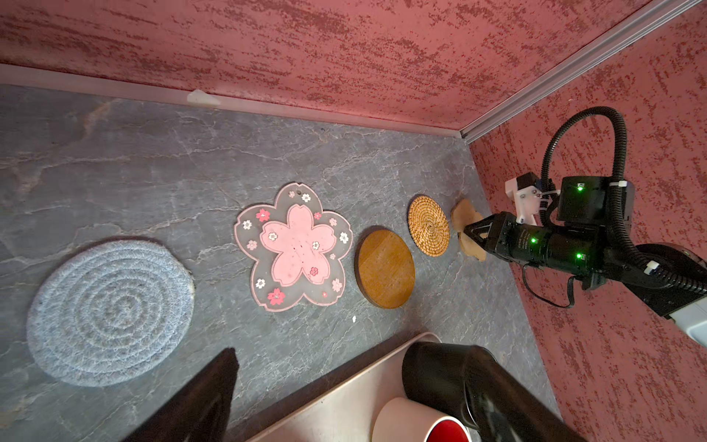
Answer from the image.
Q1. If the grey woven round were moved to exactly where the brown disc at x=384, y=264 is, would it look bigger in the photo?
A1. no

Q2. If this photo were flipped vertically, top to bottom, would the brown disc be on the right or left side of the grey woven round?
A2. right

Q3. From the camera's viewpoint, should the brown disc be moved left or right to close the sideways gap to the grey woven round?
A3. left

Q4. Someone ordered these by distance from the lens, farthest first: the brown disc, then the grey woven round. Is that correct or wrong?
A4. correct

